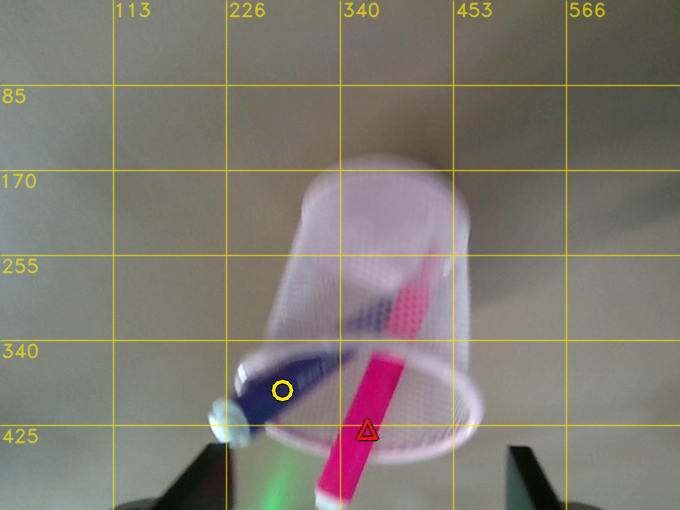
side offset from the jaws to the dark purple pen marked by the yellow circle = left by 3.4 centimetres
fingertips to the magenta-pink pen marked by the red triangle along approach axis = 3.5 centimetres
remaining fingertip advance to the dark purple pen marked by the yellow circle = 1.4 centimetres
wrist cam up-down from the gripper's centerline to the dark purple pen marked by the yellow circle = up by 1.9 centimetres
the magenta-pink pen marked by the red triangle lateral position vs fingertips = left by 0.5 centimetres
